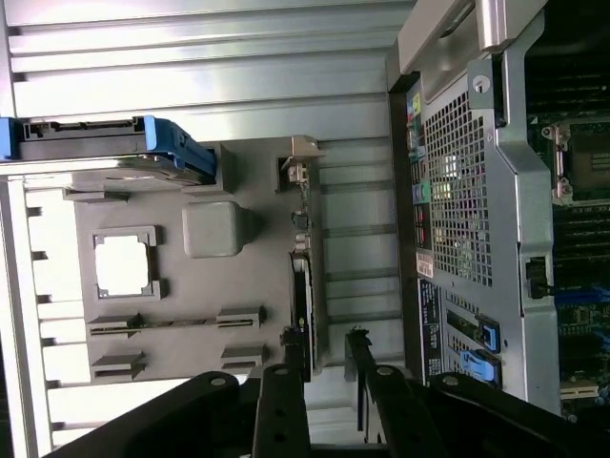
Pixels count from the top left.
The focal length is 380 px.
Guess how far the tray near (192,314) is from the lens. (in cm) The tray near (192,314) sits about 33.7 centimeters away.
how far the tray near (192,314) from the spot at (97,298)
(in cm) Roughly 8.1 centimeters in a straight line.
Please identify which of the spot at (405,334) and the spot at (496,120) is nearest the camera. The closer one is the spot at (496,120).
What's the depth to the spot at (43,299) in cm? The camera is 34.6 centimeters from the spot at (43,299).
